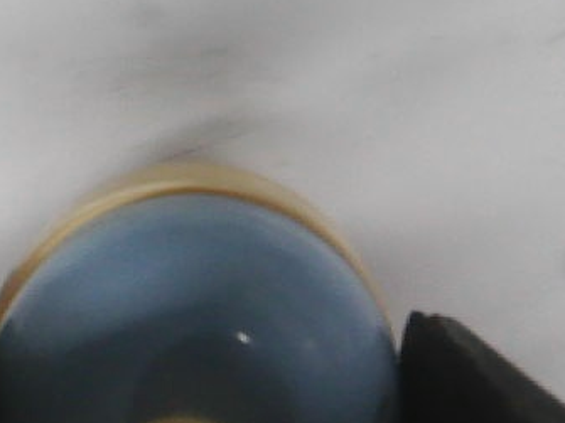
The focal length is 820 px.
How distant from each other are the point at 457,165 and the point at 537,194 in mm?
19

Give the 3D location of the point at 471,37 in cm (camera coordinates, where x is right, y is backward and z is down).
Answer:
(4.1, -18.4, -3.8)

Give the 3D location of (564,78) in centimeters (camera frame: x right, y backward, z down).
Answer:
(6.1, -18.7, -2.9)

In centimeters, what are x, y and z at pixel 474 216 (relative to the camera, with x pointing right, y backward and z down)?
(4.2, -18.9, 0.1)

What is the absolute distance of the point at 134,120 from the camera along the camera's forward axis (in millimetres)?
180

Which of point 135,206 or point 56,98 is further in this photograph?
point 56,98

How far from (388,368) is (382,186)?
0.259 ft

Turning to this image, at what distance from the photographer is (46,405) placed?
0.099 meters

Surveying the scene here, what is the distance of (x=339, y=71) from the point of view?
18.3 centimetres

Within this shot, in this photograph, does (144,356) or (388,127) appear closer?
(144,356)

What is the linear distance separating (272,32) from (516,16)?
0.053 m

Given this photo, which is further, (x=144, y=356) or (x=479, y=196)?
(x=479, y=196)

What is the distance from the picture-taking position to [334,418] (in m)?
0.103

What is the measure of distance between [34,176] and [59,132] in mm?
11

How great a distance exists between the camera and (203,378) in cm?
9.7

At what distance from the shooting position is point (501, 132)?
18.7 cm

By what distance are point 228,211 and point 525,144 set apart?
10.0cm

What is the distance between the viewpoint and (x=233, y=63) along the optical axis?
0.591 feet

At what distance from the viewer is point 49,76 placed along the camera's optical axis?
177 millimetres

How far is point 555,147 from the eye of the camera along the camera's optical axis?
189 mm

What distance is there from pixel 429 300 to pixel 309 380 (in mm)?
94
